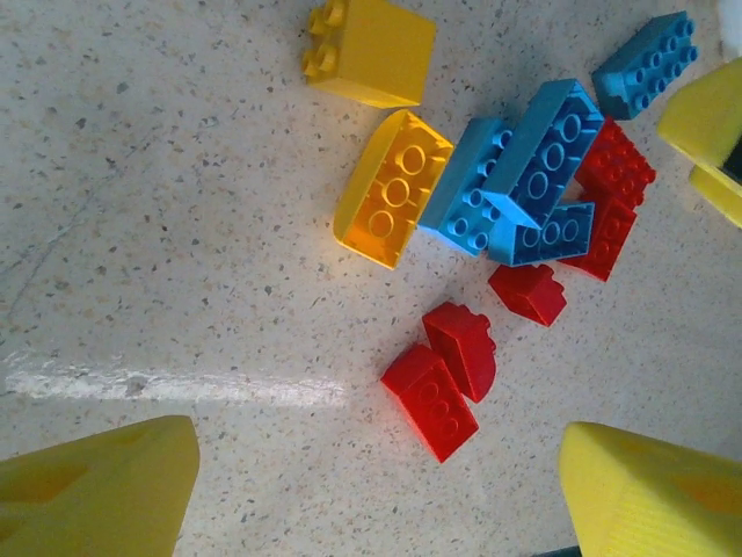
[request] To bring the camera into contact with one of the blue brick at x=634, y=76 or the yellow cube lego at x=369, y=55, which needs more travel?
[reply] The blue brick.
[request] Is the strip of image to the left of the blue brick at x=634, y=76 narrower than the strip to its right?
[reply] No.
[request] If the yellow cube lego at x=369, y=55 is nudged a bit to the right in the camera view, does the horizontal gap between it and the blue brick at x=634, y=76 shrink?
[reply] Yes.
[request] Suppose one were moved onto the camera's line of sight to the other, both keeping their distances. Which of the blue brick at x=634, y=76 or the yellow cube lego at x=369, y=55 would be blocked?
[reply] The blue brick.
